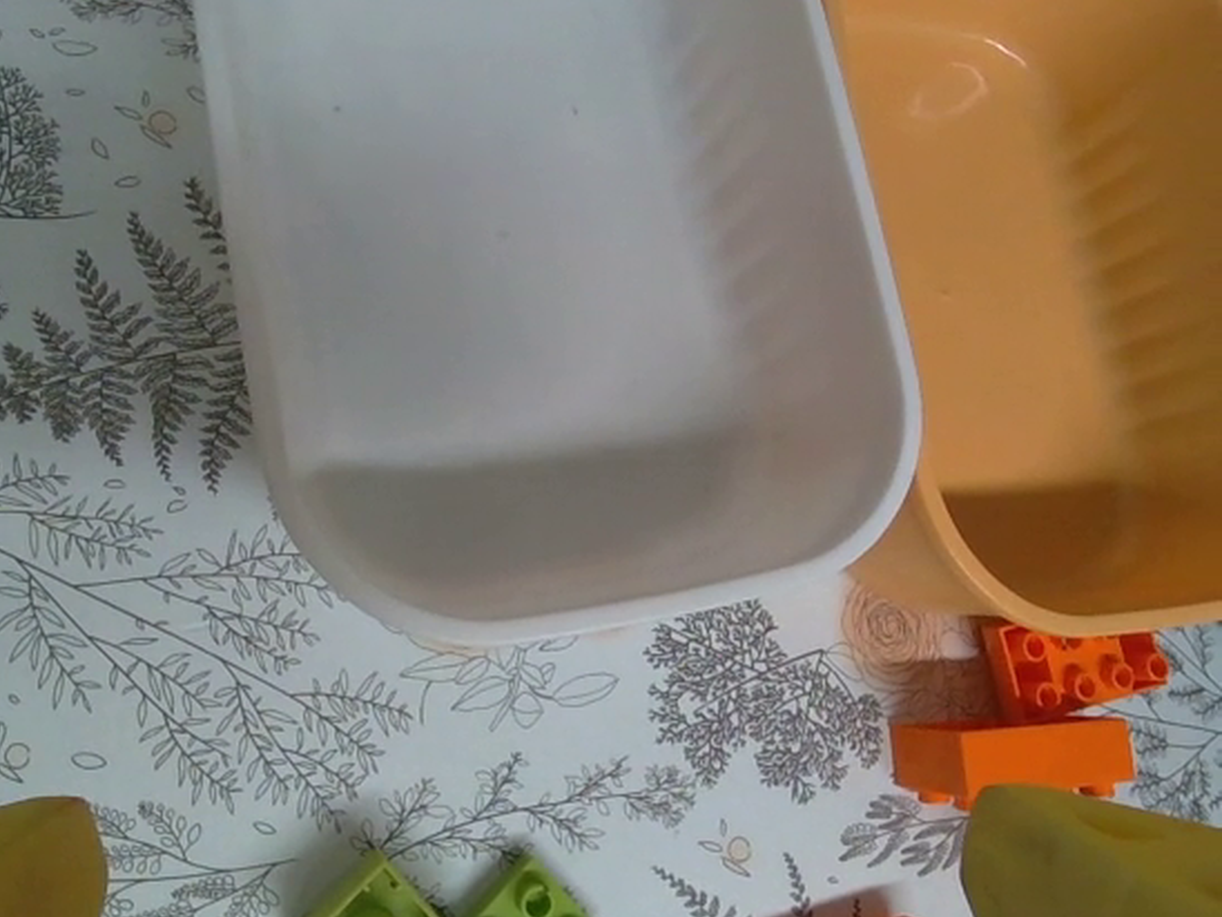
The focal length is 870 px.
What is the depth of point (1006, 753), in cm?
25.5
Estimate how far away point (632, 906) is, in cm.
24.9
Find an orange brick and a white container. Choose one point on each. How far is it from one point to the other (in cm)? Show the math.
Orange brick: at (946, 761), depth ~ 25.8 cm
White container: at (576, 326), depth ~ 27.3 cm
Gap in the image plane ~ 17.2 cm
Depth gap = 27.3 - 25.8 = 1.5 cm
Straight-line distance = sqrt(gap in the image plane**2 + depth gap**2) = sqrt(17.2**2 + 1.5**2) = 17.3 cm
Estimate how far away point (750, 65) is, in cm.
27.2
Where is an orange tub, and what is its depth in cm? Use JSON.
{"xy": [1040, 110], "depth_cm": 34.2}
